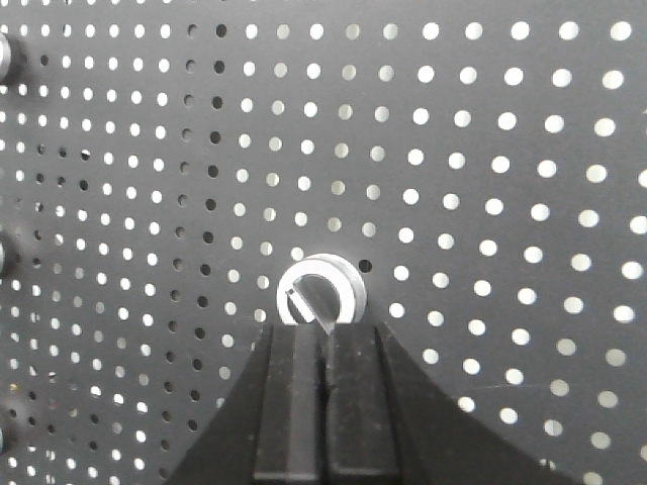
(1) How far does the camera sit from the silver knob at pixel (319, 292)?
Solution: 0.205 metres
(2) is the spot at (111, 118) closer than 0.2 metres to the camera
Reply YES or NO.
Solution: NO
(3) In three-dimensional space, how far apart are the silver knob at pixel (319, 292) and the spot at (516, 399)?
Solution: 0.086 metres
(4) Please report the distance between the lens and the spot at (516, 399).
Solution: 0.194 metres
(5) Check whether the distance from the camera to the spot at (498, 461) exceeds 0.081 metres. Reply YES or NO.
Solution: NO
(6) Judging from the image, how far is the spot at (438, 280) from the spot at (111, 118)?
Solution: 0.177 metres
